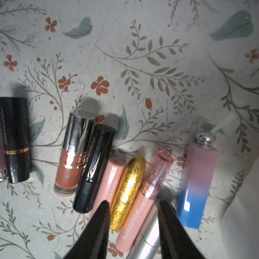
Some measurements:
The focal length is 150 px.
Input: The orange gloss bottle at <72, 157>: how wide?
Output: 0.9 in.
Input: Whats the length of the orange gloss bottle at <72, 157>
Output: 3.0 in.
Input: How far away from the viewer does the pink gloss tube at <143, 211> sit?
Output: 5.6 in.
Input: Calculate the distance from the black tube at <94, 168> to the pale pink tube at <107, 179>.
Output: 0.6 in.
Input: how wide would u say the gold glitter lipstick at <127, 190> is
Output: 0.8 in.
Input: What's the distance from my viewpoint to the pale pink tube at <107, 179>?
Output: 5.5 in.
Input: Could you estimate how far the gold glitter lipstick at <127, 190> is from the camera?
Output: 5.4 in.
